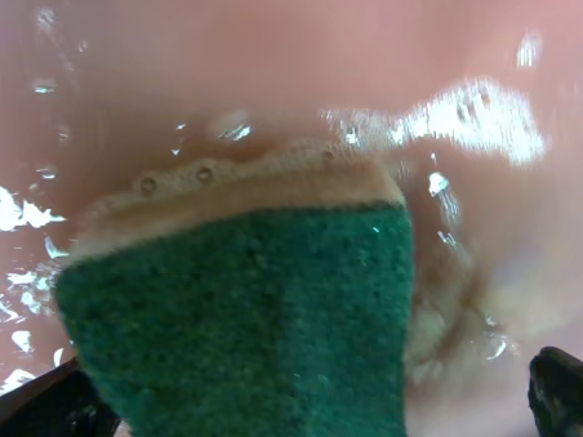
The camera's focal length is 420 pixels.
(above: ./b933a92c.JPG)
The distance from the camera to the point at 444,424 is 11.6 cm.
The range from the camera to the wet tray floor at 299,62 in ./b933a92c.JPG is 8.0 cm.
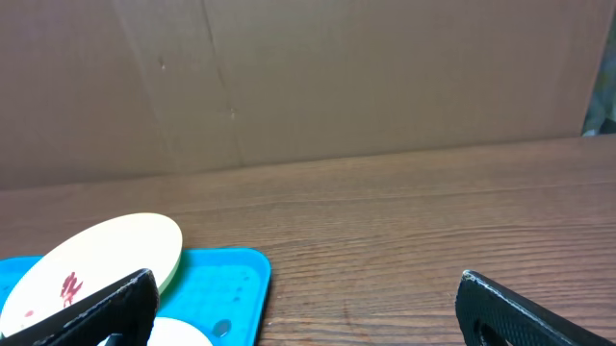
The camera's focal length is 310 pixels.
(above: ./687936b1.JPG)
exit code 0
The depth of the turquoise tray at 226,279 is 35.9 cm.
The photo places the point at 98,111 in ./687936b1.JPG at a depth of 61.6 cm.
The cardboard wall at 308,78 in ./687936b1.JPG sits 56.6 cm from the camera.
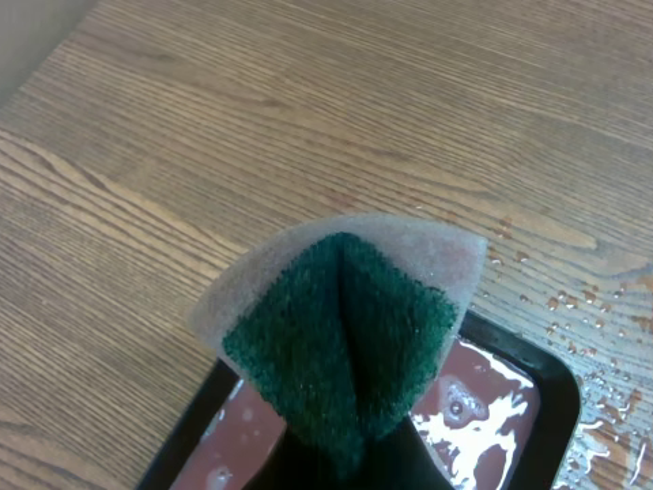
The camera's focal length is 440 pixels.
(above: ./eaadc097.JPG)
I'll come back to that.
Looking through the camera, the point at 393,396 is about 6.9 cm away.
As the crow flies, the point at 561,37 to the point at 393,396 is 40.7 cm.
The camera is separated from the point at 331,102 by 36.1 cm.
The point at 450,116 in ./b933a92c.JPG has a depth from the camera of 8.7 cm.
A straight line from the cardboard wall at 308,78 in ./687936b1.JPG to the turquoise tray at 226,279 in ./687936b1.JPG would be 37.2 cm long.
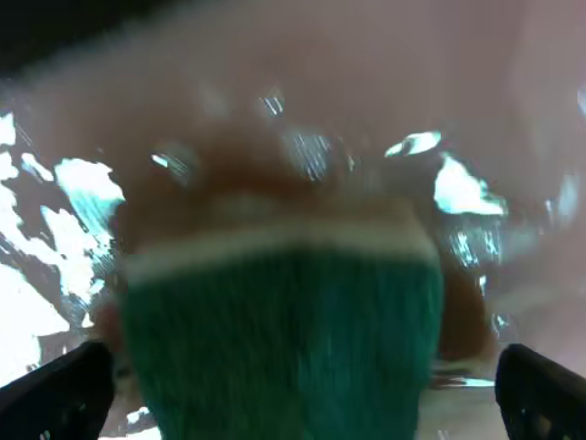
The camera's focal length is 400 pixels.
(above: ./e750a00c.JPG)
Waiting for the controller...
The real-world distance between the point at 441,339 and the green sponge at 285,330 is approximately 4.1 cm.
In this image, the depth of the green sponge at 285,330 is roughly 7.8 cm.
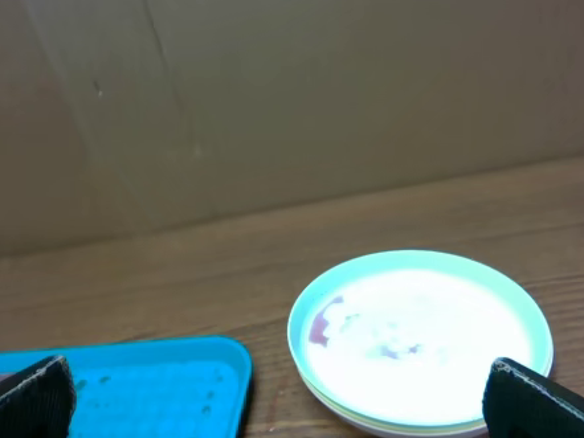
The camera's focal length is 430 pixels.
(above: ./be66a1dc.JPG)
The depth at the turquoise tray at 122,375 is 37.7 cm.
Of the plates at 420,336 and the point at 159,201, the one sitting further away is the point at 159,201.
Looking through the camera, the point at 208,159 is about 61.8 cm away.
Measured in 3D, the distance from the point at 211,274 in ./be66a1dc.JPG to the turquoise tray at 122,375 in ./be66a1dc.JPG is 16.4 cm.
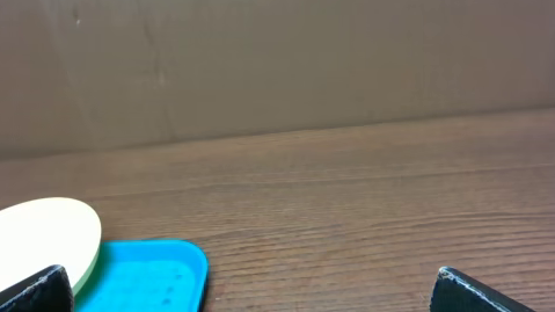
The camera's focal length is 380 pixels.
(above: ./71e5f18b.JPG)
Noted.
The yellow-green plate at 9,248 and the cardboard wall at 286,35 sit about 45.1 cm from each other.
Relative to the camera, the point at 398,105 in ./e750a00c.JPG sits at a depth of 8.1 cm.
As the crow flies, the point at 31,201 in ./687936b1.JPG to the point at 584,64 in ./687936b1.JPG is 108.3 cm.
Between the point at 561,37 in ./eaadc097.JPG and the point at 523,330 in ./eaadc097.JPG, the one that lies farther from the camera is the point at 561,37 in ./eaadc097.JPG.
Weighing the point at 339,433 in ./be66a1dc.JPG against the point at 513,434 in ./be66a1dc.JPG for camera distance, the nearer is the point at 513,434 in ./be66a1dc.JPG.
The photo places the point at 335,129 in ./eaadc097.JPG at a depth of 35.1 cm.
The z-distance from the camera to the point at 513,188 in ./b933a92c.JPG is 9.4 cm.
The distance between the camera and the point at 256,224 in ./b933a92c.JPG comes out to 7.1 cm.
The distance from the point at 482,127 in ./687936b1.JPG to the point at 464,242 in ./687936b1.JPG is 31.7 cm.
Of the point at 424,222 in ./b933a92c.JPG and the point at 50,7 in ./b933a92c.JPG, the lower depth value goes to the point at 50,7 in ./b933a92c.JPG.
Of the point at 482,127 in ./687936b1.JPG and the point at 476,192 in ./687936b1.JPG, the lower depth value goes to the point at 476,192 in ./687936b1.JPG.
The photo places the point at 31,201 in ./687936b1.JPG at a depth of 64.4 cm.
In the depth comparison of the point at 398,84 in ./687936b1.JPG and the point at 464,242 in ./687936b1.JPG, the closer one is the point at 464,242 in ./687936b1.JPG.
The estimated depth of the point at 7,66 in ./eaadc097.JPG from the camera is 37.8 cm.
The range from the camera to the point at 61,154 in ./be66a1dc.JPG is 62.2 cm.
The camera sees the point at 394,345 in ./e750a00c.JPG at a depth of 8.1 cm.
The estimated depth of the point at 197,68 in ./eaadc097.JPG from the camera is 38.3 cm.
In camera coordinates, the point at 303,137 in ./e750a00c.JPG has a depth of 7.9 cm.
